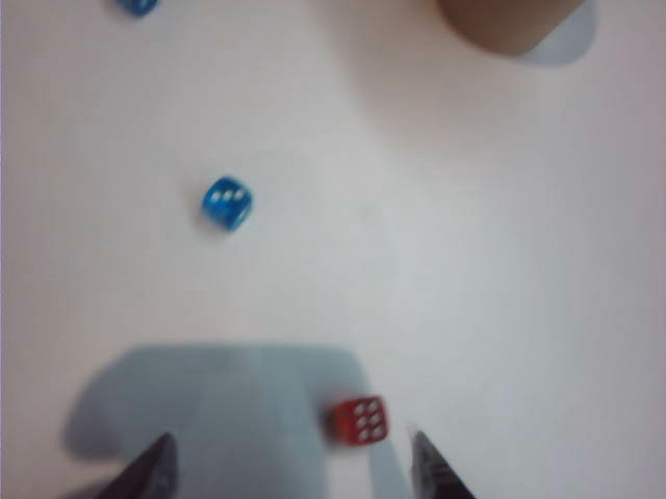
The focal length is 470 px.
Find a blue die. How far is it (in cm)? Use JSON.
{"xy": [227, 200], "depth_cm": 14.1}
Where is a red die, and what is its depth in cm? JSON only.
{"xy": [359, 418], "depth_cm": 13.2}
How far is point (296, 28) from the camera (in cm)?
17.8
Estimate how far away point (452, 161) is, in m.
0.18
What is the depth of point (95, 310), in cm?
13.3
